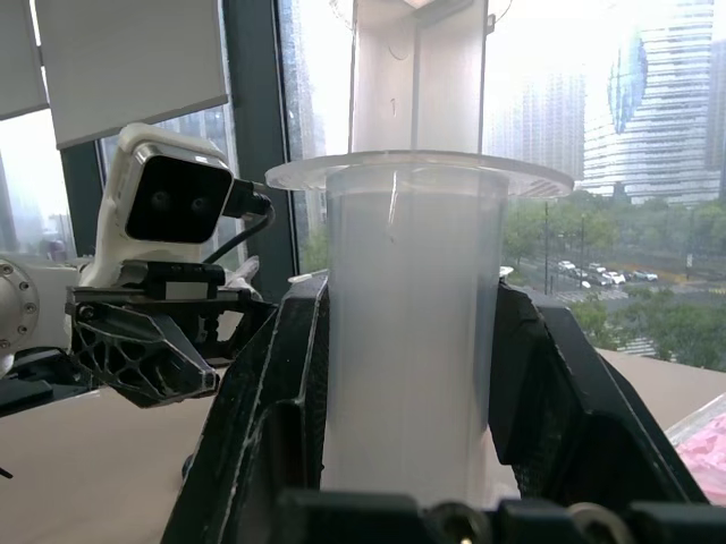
Query: please estimate depth for the surface at (540, 370)
[a] 2.8 in
[b] 1.4 in
Result: a
Query: is the surface at (330, 423) behind the surface at (153, 188) depth-wise
[a] Yes
[b] No
Result: b
Query: Determine whether the surface at (549, 325) is located at a distance greater than 7 in from the camera.
[a] No
[b] Yes
Result: a
